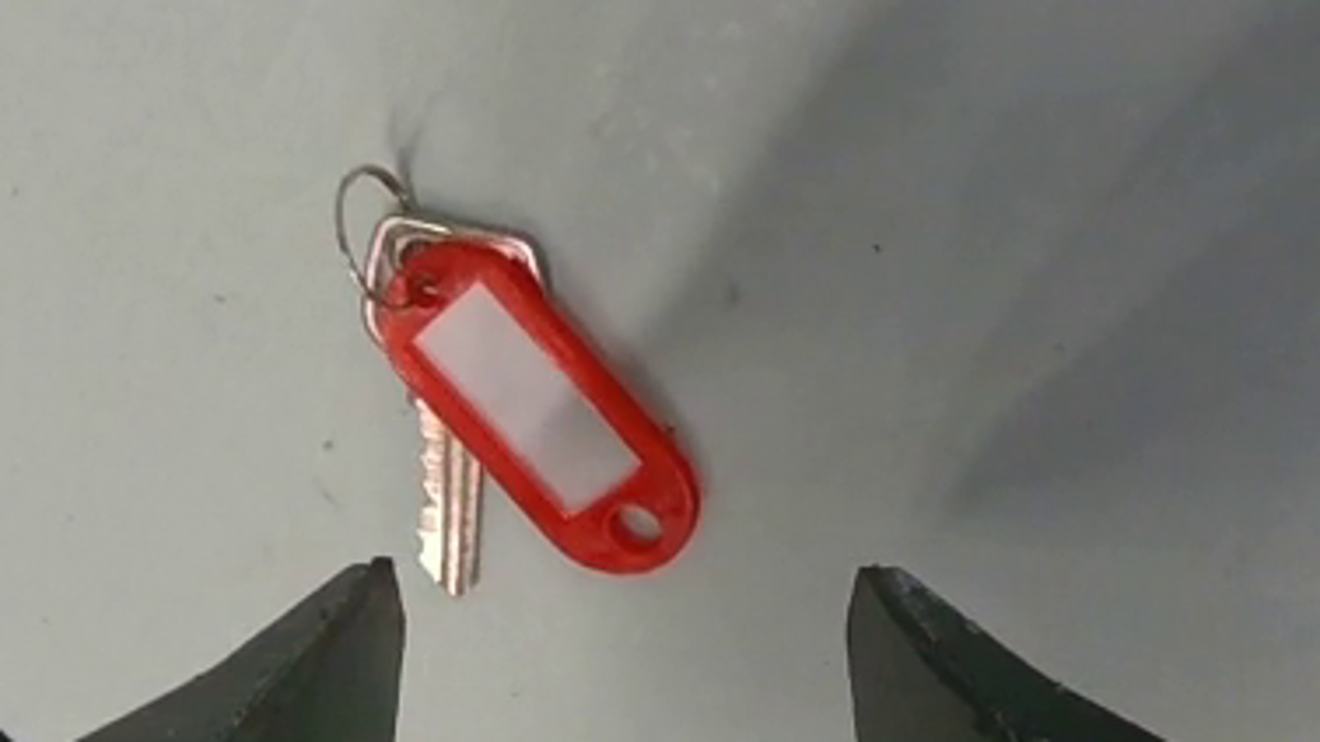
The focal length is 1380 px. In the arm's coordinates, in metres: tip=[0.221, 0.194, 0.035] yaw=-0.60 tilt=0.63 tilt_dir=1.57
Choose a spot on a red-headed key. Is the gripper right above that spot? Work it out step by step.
Red-headed key: at (474, 337)
Where the gripper would land: (690, 514)
Gap right in the image ≈ -0.027 m
Gap up in the image ≈ 0.020 m
Image right, in the arm's axes = (cos(yaw), sin(yaw)) = (cos(-0.60), sin(-0.60)) = (0.825, -0.565)
Image up, in the arm's axes = (-sin(yaw), cos(yaw)) = (0.565, 0.825)
Move = gap right × image right + gap up × image up = -0.027 × (0.825, -0.565) + 0.020 × (0.565, 0.825) = (-0.011, 0.032) m
Goal = tip + move = (0.221, 0.194) + (-0.011, 0.032) = (0.210, 0.226) m
Length of the move = √((-0.011)² + 0.032²) = 0.034 m
Lined up (within 0.02 m)? 0.034 ≥ 0.02, so no
